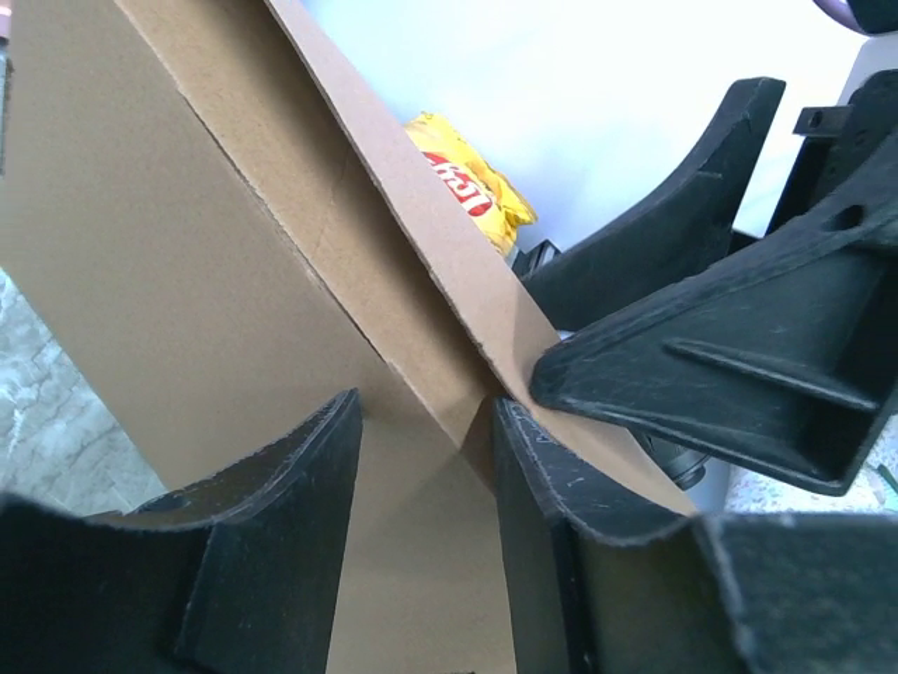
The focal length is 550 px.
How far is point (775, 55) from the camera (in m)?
0.46
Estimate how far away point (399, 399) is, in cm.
13.7
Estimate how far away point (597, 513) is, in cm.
7.2
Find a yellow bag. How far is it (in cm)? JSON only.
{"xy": [479, 186], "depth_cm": 48.5}
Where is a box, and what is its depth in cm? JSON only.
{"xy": [235, 242], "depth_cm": 13.6}
